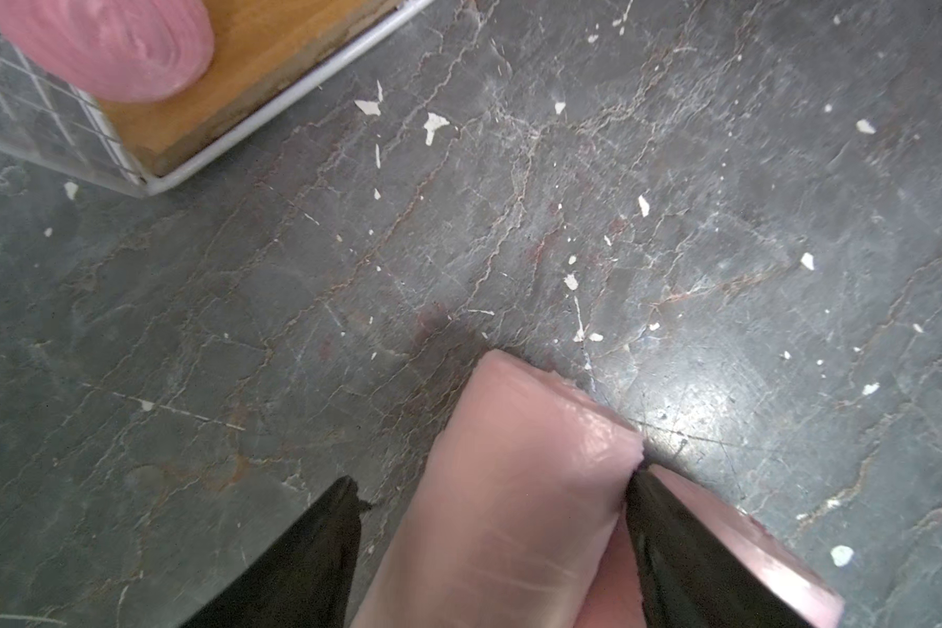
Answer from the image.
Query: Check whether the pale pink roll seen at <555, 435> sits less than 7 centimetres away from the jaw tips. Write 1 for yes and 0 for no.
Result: 1
